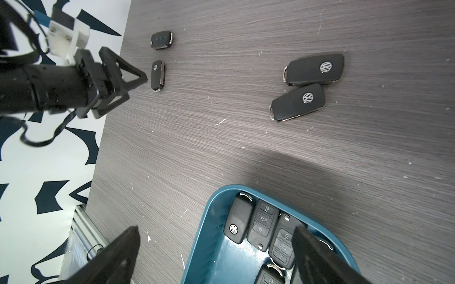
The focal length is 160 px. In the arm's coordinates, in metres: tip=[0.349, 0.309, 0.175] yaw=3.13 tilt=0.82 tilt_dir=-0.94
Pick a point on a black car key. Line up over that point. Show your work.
Black car key: pixel (304, 99)
Where the gripper would land: (268, 205)
Error right in the image ≈ 0.040 m
Error up in the image ≈ 0.120 m
Image right, in the arm's axes = (cos(yaw), sin(yaw)) = (cos(3.13), sin(3.13)) = (-1.000, 0.012)
Image up, in the arm's axes = (-sin(yaw), cos(yaw)) = (-0.012, -1.000)
Move = error right * image right + error up * image up = 0.040 * (-1.000, 0.012) + 0.120 * (-0.012, -1.000) = (-0.041, -0.120) m
New position = tip + move = (0.349, 0.309) + (-0.041, -0.120) = (0.308, 0.189) m
Distance to move = sqrt((-0.041)^2 + (-0.120)^2) = 0.127 m
Lined up to begin with (within 0.02 m)? 0.127 >= 0.02, so no
